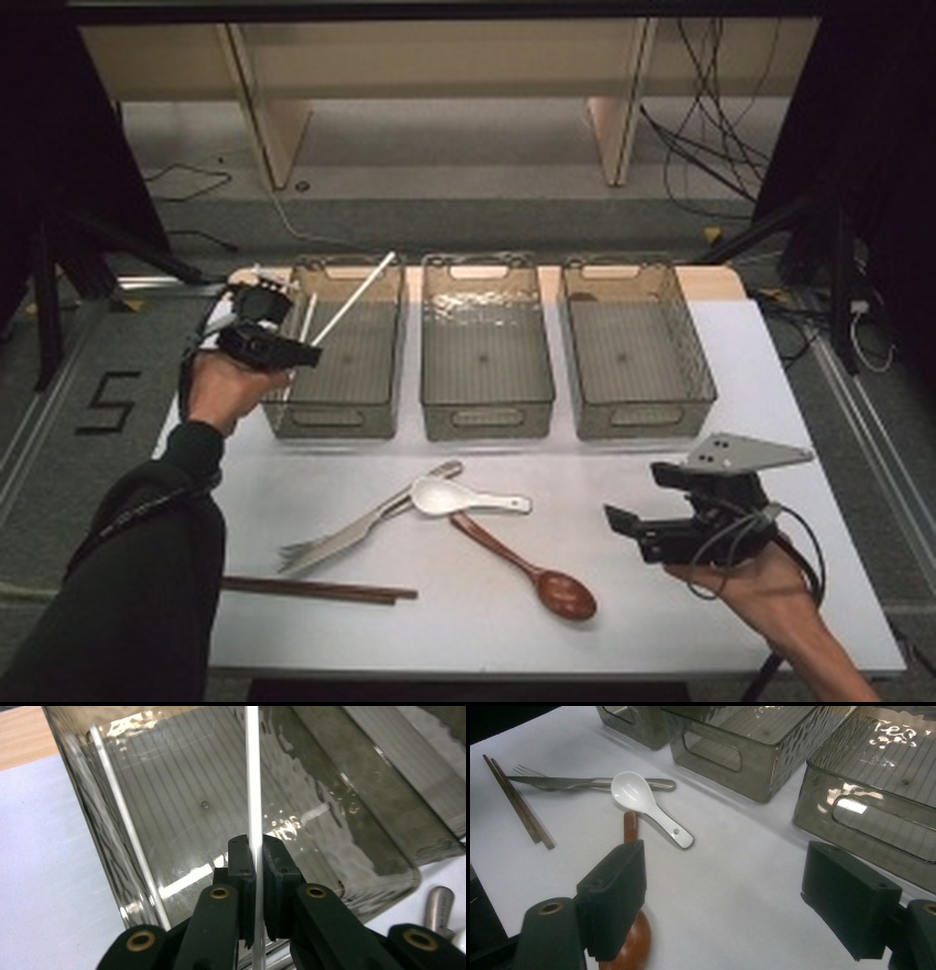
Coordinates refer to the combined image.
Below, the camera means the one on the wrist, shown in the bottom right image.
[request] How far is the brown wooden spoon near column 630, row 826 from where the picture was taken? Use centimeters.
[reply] I'd estimate 26.5 cm.
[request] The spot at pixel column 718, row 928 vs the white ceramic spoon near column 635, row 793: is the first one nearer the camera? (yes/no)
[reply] Yes
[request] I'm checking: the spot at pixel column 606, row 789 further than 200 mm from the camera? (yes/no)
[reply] Yes
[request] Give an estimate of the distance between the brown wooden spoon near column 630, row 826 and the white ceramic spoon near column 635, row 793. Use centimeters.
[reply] About 4.7 cm.
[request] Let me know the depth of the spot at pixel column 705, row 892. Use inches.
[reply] Roughly 8.6 in from the viewpoint.
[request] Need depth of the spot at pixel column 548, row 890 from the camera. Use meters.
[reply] About 0.236 m.
